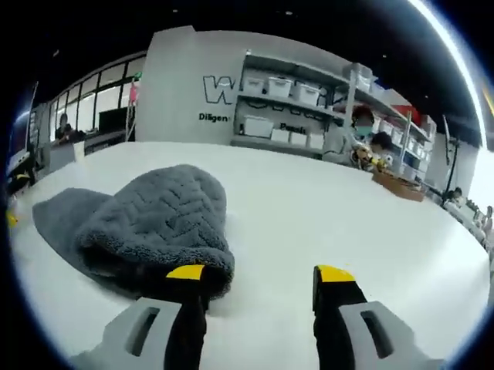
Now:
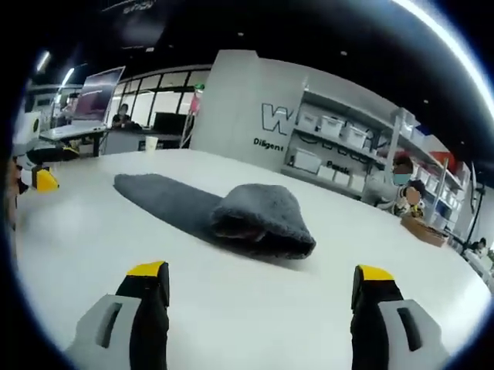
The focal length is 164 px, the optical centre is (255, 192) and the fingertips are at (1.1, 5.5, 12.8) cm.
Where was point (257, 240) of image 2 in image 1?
[138, 274]
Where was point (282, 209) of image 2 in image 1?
[172, 207]
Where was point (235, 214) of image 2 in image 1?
[85, 242]
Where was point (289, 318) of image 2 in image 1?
out of view
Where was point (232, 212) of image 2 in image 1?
[83, 240]
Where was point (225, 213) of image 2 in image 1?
[78, 243]
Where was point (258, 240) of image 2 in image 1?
[140, 275]
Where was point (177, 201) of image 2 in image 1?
[73, 223]
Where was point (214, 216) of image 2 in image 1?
[76, 247]
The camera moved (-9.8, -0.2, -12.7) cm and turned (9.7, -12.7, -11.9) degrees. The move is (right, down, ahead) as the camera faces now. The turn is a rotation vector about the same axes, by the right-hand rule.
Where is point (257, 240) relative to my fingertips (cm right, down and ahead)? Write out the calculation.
Same point in image 1: (138, 274)
Lens distortion: too large to triangulate
Depth ≈ 24.3 cm
Right of the camera ≈ 0.3 cm
Down from the camera ≈ 7.3 cm
Offset = (right, down, depth) − fingertips = (0.3, 7.3, 24.3) − (1.1, 5.5, 12.8) = (-0.8, 1.8, 11.5) cm
Is that point where the fingertips would close? no
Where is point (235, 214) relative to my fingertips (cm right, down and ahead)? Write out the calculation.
Same point in image 1: (85, 242)
Lens distortion: too large to triangulate
Depth ≈ 22.7 cm
Right of the camera = (x − centre x) × depth / focal length = (235 − 255) × 22.7 / 164 = -2.8 cm
Down from the camera = (y − centre y) × depth / focal length = (214 − 192) × 22.7 / 164 = 3.0 cm
Offset = (right, down, depth) − fingertips = (-2.8, 3.0, 22.7) − (1.1, 5.5, 12.8) = (-3.9, -2.5, 9.9) cm
Is that point where the fingertips would close? no
